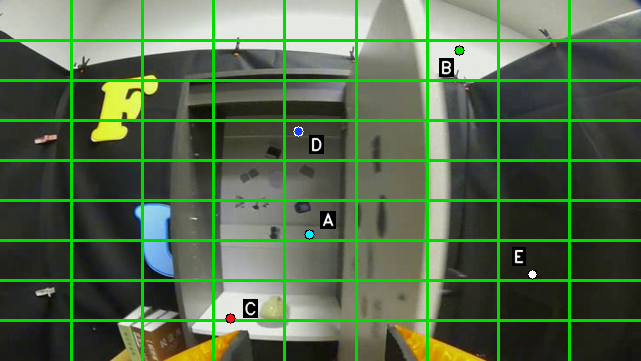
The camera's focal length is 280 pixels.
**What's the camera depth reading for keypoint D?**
86.1 cm

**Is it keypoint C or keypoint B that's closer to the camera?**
keypoint C

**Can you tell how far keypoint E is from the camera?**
66.8 cm

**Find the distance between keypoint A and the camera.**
82.2 cm

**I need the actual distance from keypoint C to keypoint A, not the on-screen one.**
36.1 cm

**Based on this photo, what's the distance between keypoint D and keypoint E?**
90.8 cm

